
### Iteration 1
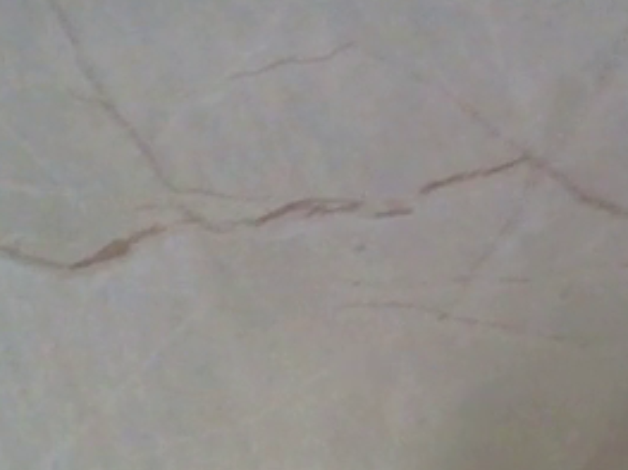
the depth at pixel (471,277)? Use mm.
86 mm
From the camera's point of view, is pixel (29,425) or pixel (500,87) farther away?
pixel (29,425)
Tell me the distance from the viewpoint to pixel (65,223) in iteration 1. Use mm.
106 mm
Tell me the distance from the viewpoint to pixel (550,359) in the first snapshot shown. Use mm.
83 mm

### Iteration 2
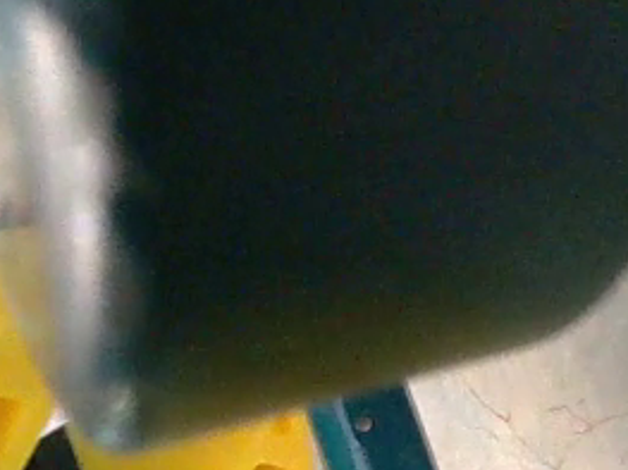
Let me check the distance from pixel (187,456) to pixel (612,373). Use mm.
89 mm

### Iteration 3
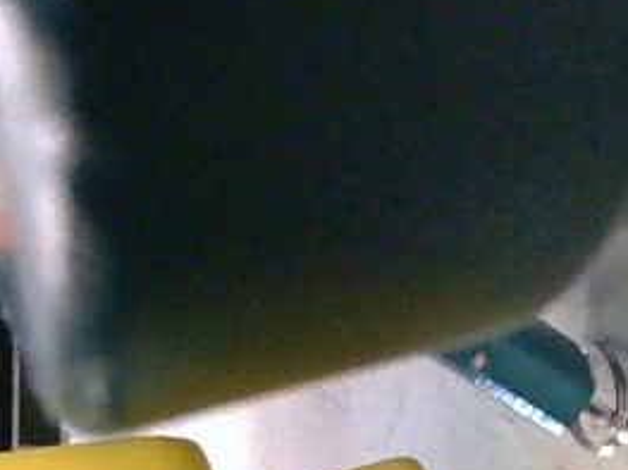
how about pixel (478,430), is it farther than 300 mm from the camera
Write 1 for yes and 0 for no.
0
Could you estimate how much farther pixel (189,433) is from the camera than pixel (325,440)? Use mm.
199 mm
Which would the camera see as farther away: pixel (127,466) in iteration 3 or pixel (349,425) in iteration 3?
pixel (349,425) in iteration 3
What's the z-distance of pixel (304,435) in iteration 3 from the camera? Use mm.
274 mm

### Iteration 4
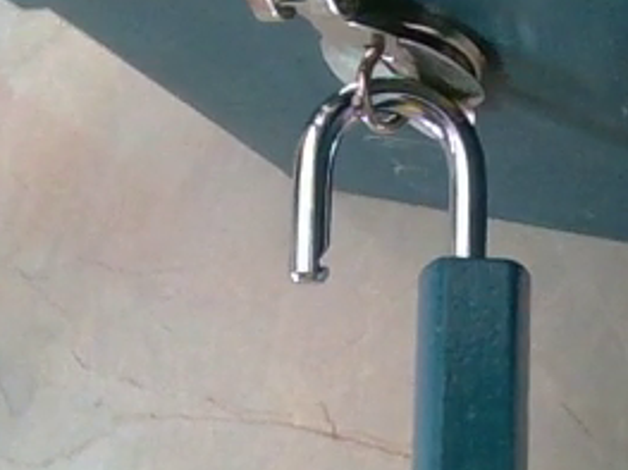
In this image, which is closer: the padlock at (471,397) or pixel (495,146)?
the padlock at (471,397)
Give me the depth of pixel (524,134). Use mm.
109 mm
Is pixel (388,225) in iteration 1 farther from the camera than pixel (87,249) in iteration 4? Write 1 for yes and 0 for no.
0
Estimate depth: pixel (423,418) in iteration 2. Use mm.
188 mm
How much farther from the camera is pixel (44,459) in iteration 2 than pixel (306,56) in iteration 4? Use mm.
88 mm
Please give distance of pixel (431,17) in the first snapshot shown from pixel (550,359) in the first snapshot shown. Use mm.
32 mm
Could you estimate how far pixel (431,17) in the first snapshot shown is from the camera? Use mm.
84 mm
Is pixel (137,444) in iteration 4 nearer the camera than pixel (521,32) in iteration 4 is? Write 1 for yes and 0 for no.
0
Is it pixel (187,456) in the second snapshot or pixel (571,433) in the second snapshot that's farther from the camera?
pixel (187,456) in the second snapshot
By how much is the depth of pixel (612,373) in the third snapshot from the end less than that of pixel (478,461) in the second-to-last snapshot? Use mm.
44 mm
